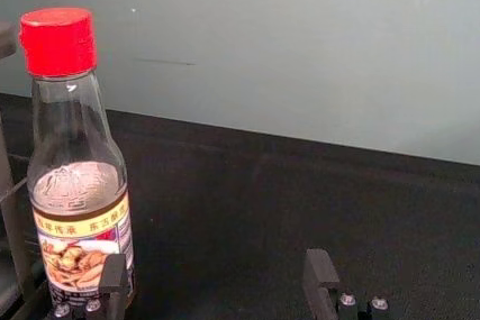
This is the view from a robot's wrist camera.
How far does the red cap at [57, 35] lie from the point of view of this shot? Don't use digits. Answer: Seven inches.
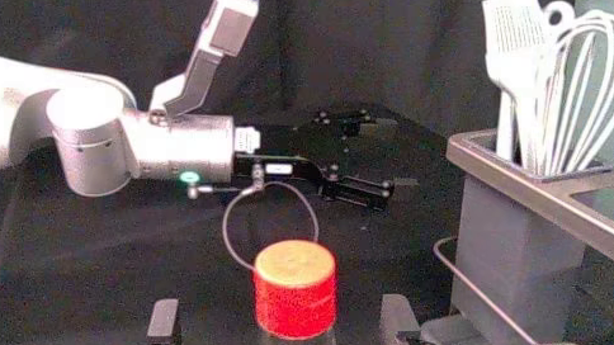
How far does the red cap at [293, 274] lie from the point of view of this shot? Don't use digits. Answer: Seven inches.
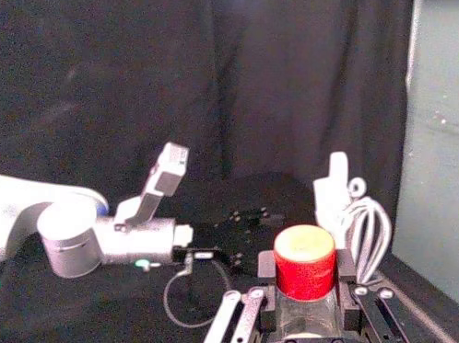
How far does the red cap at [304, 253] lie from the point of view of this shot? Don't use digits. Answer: Six inches.
